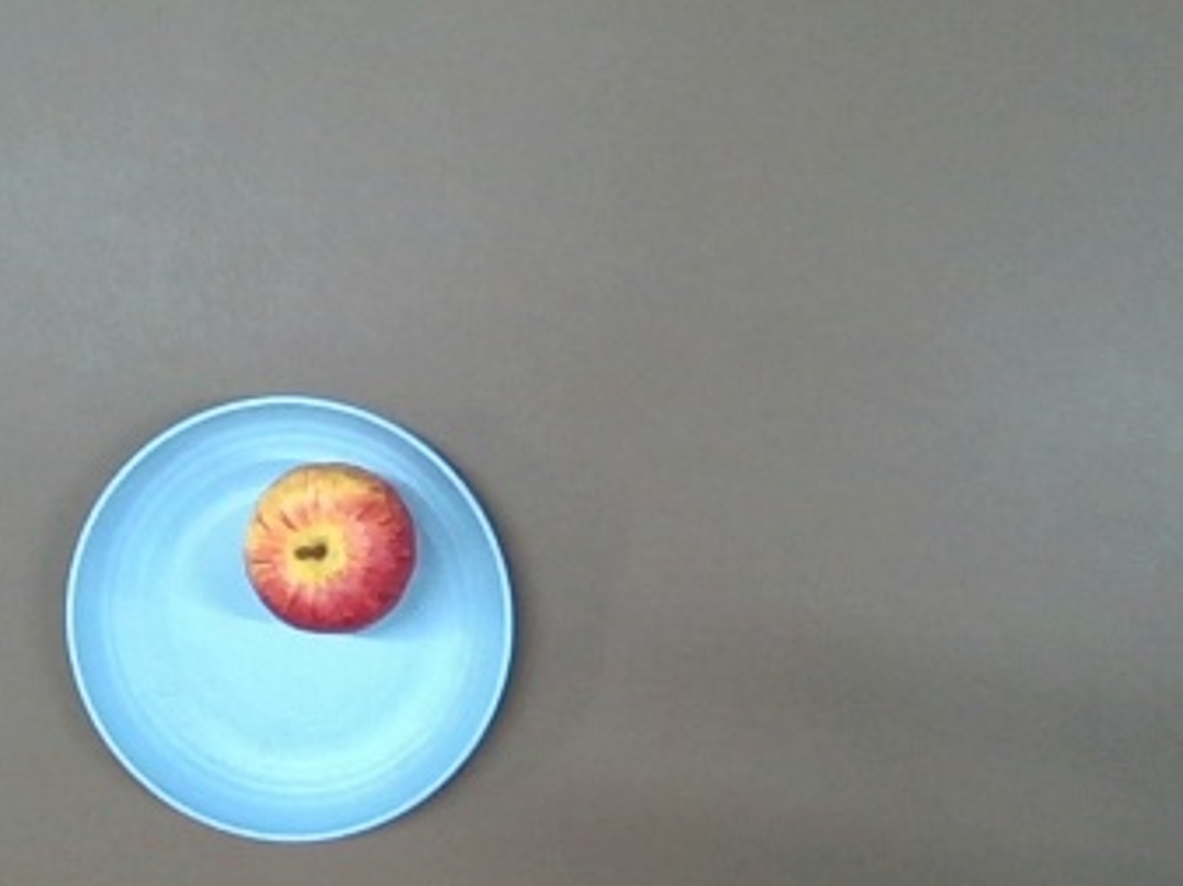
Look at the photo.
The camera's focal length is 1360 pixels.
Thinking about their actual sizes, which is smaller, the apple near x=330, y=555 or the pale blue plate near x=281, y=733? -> apple
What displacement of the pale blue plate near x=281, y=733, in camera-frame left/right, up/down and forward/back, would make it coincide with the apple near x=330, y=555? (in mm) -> right 28; up 80; back 66
